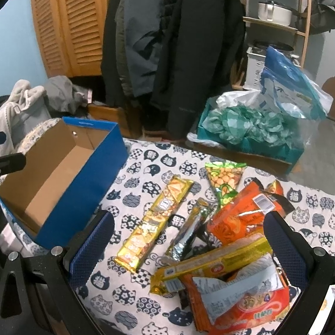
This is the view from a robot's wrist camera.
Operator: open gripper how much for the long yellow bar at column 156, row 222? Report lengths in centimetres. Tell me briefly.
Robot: Close to 4.3cm.
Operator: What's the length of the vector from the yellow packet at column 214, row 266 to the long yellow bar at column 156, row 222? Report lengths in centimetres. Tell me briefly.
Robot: Best guess: 13.6cm.
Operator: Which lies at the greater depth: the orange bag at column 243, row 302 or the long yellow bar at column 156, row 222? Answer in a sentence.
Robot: The long yellow bar is further.
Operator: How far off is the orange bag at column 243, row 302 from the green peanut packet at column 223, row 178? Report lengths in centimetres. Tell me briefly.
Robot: 22.6cm
